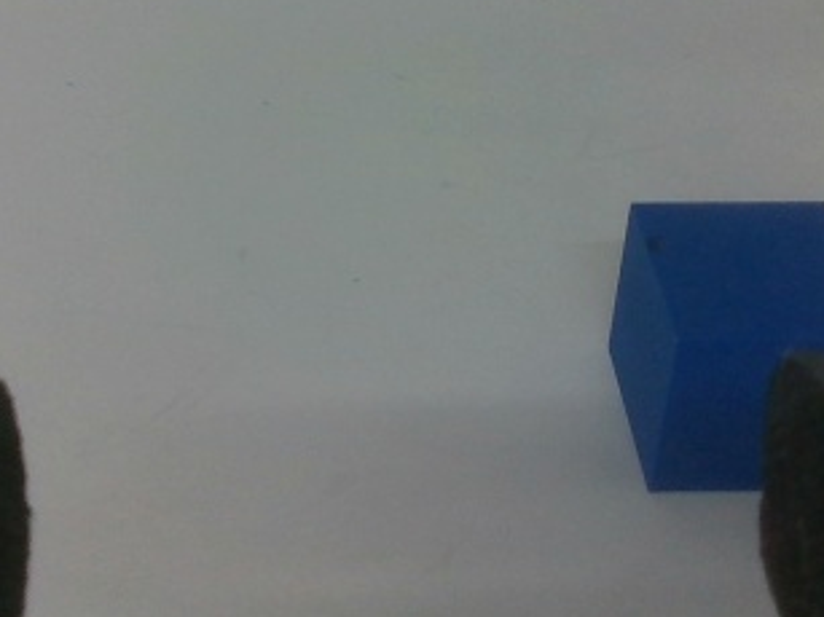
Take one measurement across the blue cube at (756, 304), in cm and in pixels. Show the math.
Physical size: about 6.8 cm
Opposite edges: (756, 202), (756, 486)
Size in pixels = 486 - 202 = 284 px
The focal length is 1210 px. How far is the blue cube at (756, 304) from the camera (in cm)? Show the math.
Depth = focal length * physical size / size in pixels = 1210 * 6.8 / 284 = 29.0 cm
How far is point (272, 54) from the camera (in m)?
0.473
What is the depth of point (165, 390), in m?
0.322
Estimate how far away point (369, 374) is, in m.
0.328
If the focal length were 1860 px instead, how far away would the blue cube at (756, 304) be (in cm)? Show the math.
Depth = focal length * physical size / size in pixels = 1860 * 6.8 / 284 = 44.5 cm
